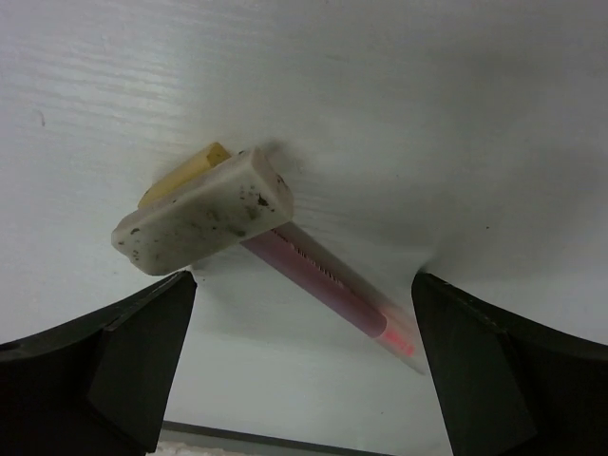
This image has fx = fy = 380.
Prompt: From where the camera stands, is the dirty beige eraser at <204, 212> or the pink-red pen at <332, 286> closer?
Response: The dirty beige eraser is closer to the camera.

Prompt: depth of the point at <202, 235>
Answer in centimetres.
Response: 10.7 centimetres, roughly.

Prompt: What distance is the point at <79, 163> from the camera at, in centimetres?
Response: I'd estimate 12.3 centimetres.

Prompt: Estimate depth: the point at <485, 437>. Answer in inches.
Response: It's about 3.5 inches away.

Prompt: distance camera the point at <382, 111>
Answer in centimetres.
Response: 10.4 centimetres.

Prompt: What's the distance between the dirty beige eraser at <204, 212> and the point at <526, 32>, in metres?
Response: It comes to 0.092 metres.

